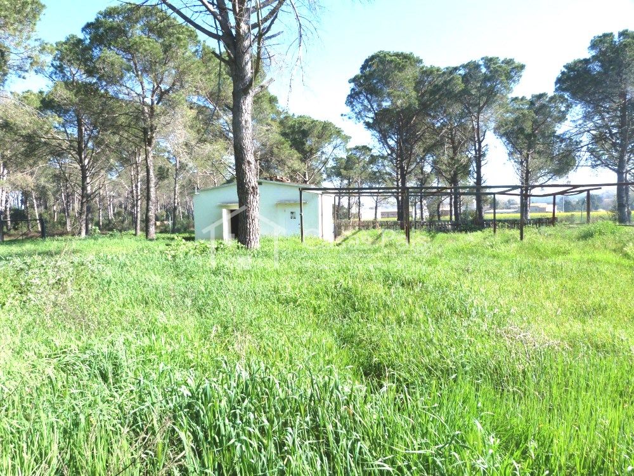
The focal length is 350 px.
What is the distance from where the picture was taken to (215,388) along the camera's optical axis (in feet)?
5.63

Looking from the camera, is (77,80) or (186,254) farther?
(77,80)

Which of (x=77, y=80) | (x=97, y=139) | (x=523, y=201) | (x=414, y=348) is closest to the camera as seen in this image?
(x=414, y=348)

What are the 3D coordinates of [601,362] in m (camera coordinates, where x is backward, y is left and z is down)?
(-2.31, -1.89, 0.82)

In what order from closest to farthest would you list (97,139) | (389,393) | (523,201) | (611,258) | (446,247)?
1. (389,393)
2. (611,258)
3. (446,247)
4. (523,201)
5. (97,139)

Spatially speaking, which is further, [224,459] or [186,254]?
[186,254]

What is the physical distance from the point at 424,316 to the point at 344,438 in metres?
2.03

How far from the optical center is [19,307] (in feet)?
12.0

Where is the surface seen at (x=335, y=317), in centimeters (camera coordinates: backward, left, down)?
(-352, -19, 80)

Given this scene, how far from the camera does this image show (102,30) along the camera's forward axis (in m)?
16.6

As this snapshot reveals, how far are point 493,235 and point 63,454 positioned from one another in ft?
47.5

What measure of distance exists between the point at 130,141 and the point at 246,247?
639 inches

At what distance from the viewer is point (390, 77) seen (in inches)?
993

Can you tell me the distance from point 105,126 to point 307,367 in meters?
21.2

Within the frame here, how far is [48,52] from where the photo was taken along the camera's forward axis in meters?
14.4

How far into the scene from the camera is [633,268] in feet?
19.3

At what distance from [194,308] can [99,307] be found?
3.10 feet

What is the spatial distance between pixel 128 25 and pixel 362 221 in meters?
17.3

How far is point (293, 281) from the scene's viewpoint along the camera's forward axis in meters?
4.70

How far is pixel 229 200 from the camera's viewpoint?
2078 centimetres

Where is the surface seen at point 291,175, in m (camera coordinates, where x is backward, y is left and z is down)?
(-31.09, 2.23, -5.56)

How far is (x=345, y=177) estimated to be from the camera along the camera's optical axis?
133 feet

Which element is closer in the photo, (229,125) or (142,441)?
(142,441)
